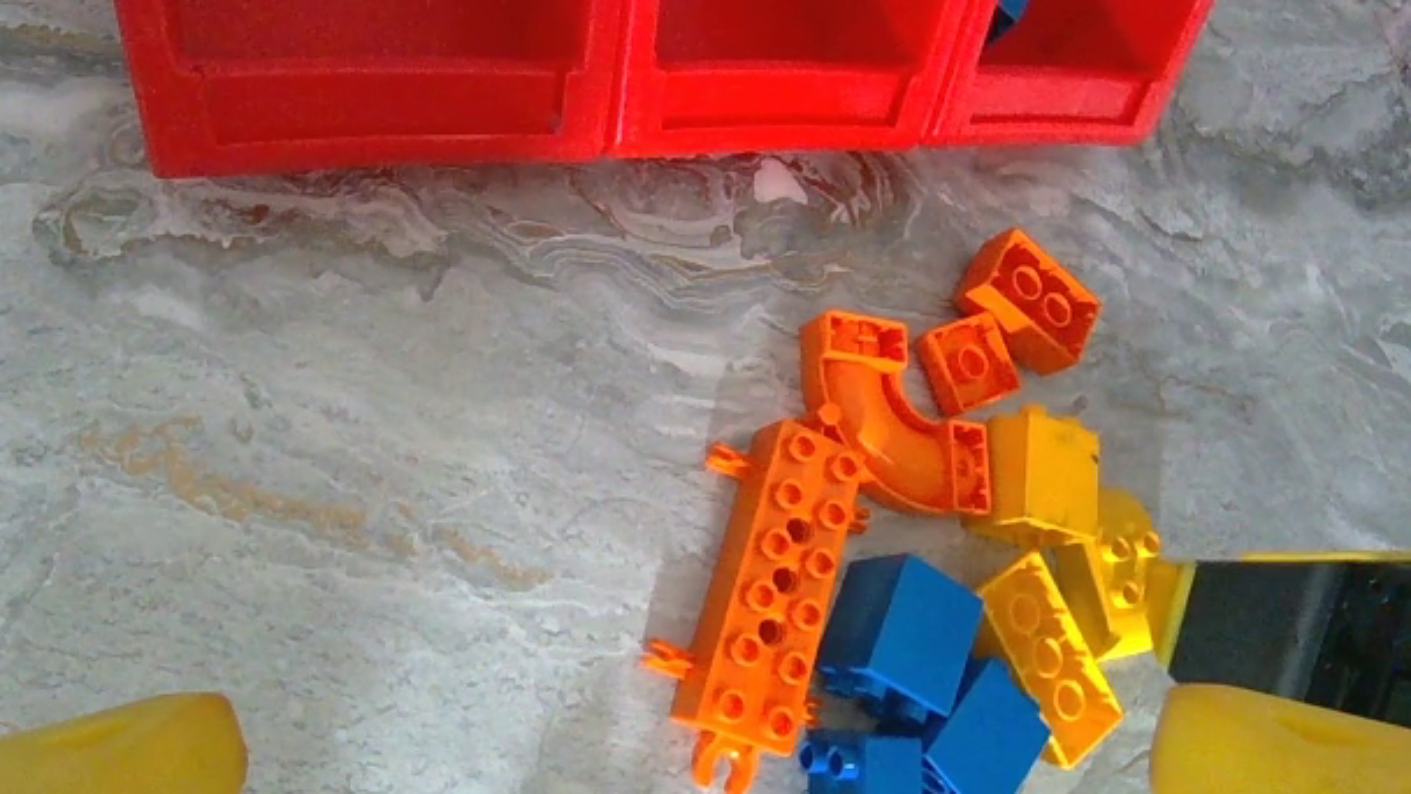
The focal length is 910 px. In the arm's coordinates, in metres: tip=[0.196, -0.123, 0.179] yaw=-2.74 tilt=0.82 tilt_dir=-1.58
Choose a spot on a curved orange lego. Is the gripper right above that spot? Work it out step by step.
Curved orange lego: at (929, 463)
Going straight down, the gripper lands at: (441, 699)
Error right in the image ~ 0.156 m
Error up in the image ~ 0.076 m
Image right, in the arm's axes = (cos(yaw), sin(yaw)) = (cos(-2.74), sin(-2.74)) = (-0.920, -0.391)
Image up, in the arm's axes = (-sin(yaw), cos(yaw)) = (0.391, -0.920)
Move = error right * image right + error up * image up = 0.156 * (-0.920, -0.391) + 0.076 * (0.391, -0.920) = (-0.114, -0.131) m
Goal = tip + move = (0.196, -0.123) + (-0.114, -0.131) = (0.082, -0.254) m
Distance to move = sqrt((-0.114)**2 + (-0.131)**2) = 0.174 m
Lined up (within 0.02 m)? 0.174 >= 0.02, so no
